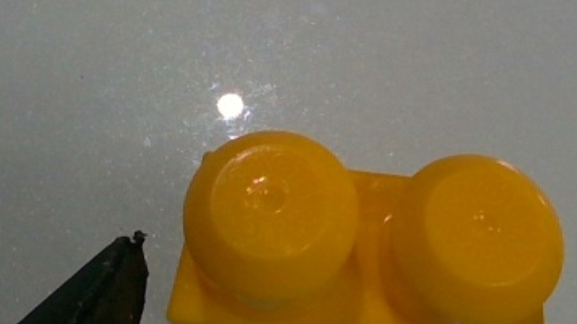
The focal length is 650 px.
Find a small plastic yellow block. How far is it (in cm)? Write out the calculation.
Pixel: (320, 263)
Endpoints: (184, 236), (556, 280)
Apparent span = √((556 − 184)² + (280 − 236)²) = 375 px
Physical span ≈ 5.5 cm
Depth = focal length × physical span ÷ apparent span = 650 × 5.5 ÷ 375 = 9.5 cm
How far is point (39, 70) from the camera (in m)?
0.175
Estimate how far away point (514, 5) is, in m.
0.195
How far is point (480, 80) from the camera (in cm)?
18.1
